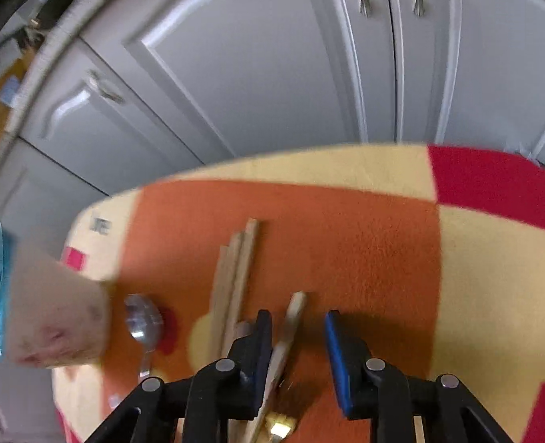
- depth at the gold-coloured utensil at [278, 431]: 9.9 centimetres
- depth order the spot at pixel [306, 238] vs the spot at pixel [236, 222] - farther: The spot at pixel [236, 222]
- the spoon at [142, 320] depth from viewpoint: 14.6 centimetres
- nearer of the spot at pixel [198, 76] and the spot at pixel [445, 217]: The spot at pixel [445, 217]
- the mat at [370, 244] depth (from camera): 12.8 centimetres
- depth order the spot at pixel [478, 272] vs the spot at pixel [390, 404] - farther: The spot at pixel [478, 272]
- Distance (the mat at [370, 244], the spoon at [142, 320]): 15.7 centimetres
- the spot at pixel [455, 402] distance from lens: 4.4 centimetres
